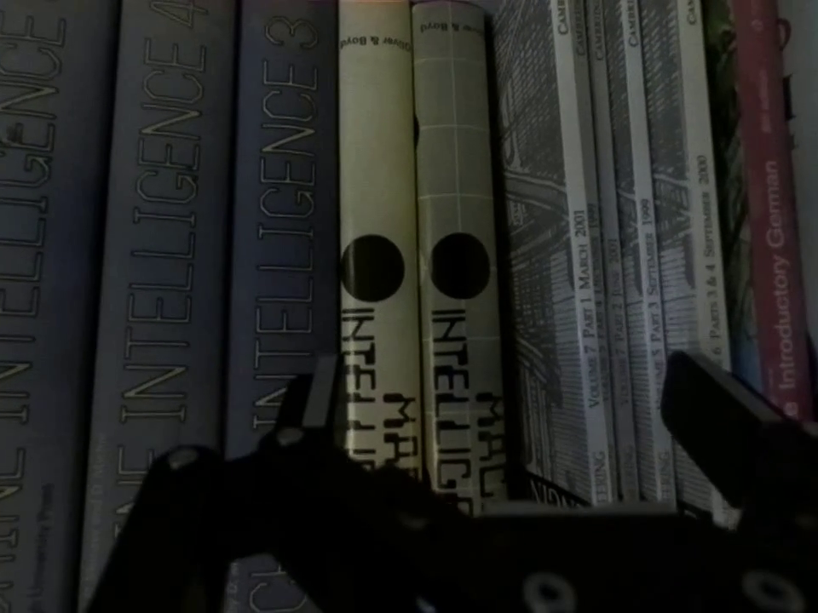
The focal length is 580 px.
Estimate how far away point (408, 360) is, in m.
0.201
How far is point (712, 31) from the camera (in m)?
0.176
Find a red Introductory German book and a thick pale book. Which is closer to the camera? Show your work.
Red Introductory German book: at (763, 126), depth ≈ 17.2 cm
Thick pale book: at (380, 303), depth ≈ 20.1 cm
Compare the depths: 17.2 < 20.1
Closer to the camera: red Introductory German book
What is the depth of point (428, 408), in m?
0.202
